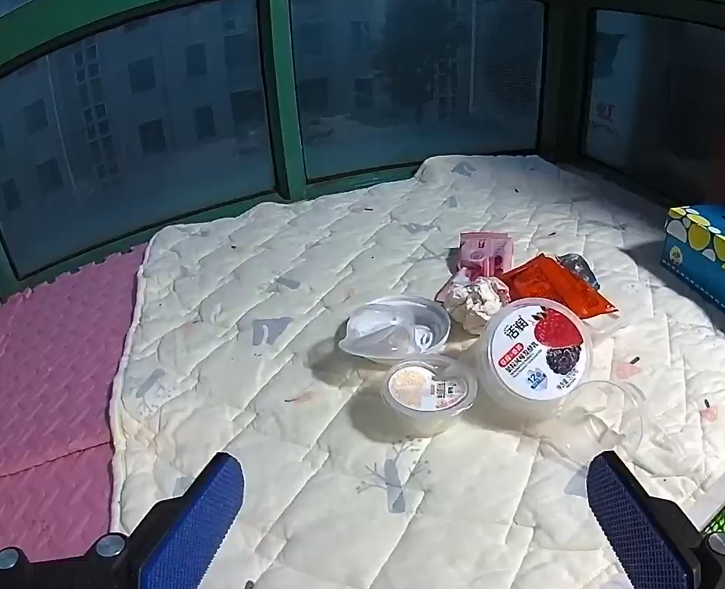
Q: Which of the two, the spot at (x=315, y=41) or the red packet near (x=554, y=285), is further from the camera?
A: The spot at (x=315, y=41).
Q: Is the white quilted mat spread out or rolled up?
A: It is spread out over the floor.
Q: Let me know the depth of the pink wrapper near (x=485, y=250). Use centimetres.
A: Roughly 48.0 cm.
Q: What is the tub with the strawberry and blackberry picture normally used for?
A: Holding yogurt
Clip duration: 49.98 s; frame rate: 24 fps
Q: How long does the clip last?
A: The clip lasts 49.98 s.
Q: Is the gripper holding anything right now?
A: No, its two blue-padded jaws are apart with nothing between them.
